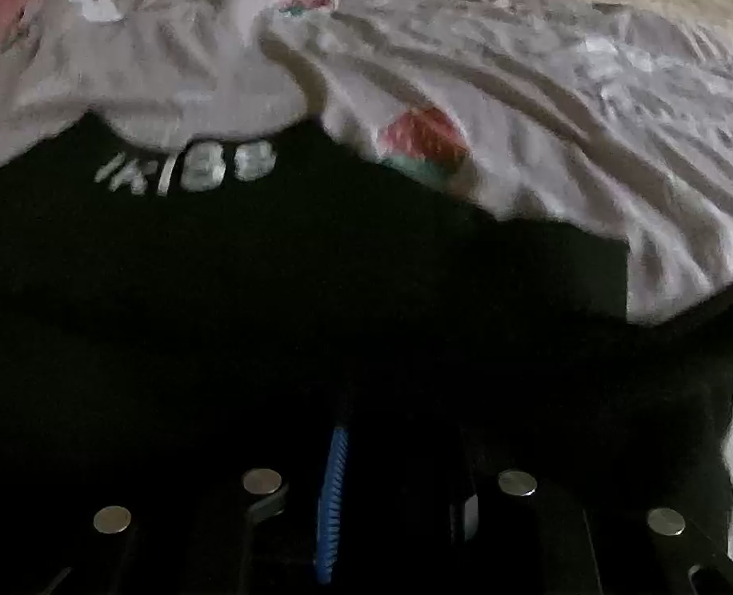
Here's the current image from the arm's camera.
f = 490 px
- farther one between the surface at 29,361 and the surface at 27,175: the surface at 27,175
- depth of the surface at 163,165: 209 millimeters
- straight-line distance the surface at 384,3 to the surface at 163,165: 295 millimeters
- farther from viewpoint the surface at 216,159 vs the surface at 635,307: the surface at 216,159
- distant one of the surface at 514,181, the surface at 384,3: the surface at 384,3
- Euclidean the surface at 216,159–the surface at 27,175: 114 millimeters
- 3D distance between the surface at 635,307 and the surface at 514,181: 78 millimeters
